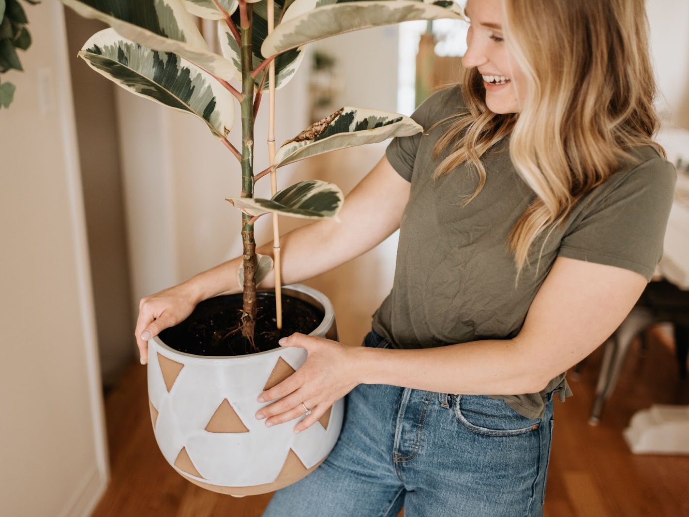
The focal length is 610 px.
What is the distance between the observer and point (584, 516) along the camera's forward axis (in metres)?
2.02

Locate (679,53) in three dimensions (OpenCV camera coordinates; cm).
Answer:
(422, -258, 783)

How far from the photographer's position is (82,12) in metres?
0.54

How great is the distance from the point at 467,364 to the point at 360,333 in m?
2.19

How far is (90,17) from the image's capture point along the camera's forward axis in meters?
0.55

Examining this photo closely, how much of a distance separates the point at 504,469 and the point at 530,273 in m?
0.33

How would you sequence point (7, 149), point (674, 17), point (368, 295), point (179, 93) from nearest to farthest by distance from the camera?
point (179, 93) → point (7, 149) → point (368, 295) → point (674, 17)

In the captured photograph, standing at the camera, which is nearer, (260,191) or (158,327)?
(158,327)

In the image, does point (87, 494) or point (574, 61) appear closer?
point (574, 61)

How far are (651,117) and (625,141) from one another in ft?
0.26

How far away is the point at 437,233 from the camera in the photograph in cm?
100

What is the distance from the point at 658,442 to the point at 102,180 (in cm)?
233

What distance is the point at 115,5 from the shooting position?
23.4 inches

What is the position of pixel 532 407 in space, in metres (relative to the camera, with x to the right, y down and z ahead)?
(0.30, 0.24, 1.00)

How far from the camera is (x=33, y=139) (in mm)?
1449

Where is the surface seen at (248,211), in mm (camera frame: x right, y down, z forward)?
(-125, -61, 798)

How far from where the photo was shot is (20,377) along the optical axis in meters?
1.48

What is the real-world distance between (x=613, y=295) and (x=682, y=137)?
4.01 meters

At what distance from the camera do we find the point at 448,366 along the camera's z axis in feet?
3.00

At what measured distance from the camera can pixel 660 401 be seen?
2664 millimetres

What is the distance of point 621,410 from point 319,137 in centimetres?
227

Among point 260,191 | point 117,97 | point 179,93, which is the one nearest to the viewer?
point 179,93

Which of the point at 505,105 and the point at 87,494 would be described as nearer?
the point at 505,105
